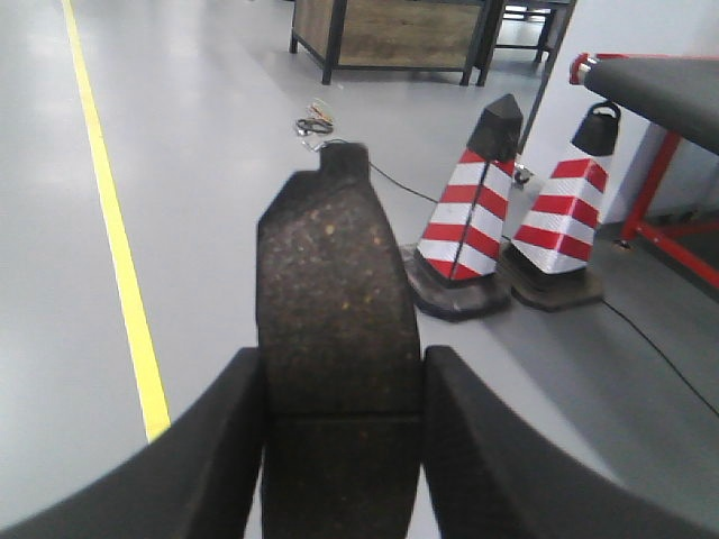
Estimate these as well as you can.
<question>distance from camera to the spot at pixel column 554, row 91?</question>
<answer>Close to 244.5 cm.</answer>
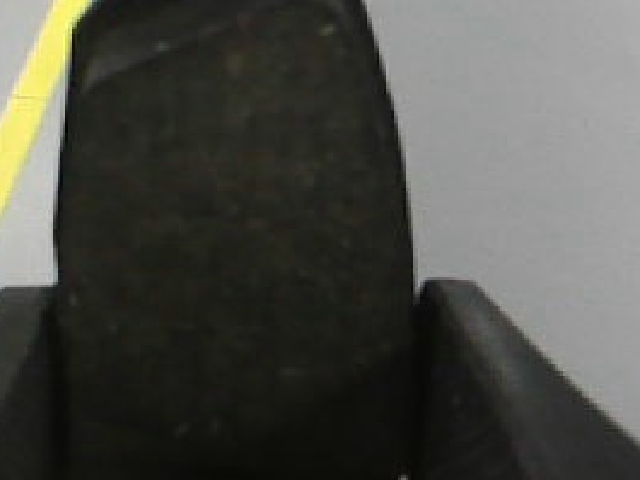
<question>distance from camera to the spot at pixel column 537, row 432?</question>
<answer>Close to 9.2 cm.</answer>
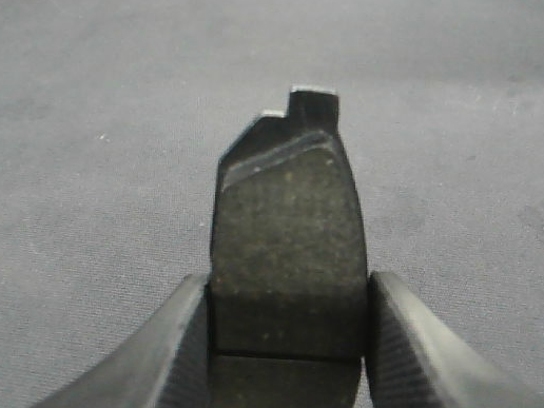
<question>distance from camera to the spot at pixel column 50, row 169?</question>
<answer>Close to 52.6 cm.</answer>
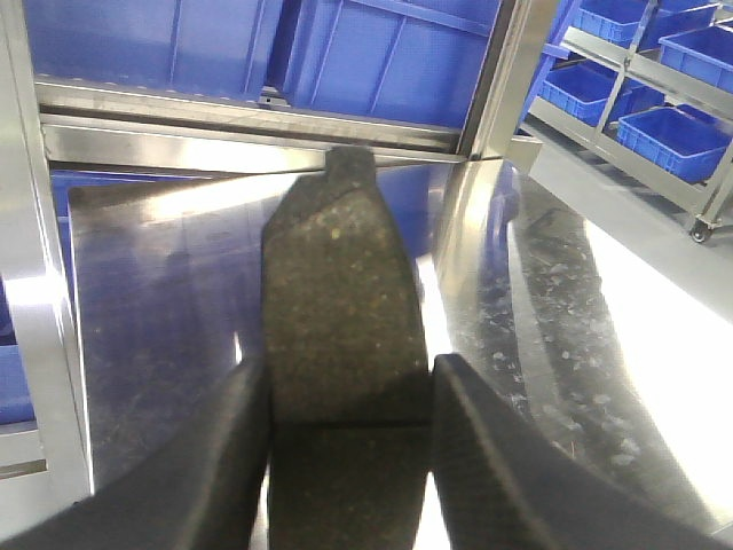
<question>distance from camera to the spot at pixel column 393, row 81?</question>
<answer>Close to 81.1 cm.</answer>
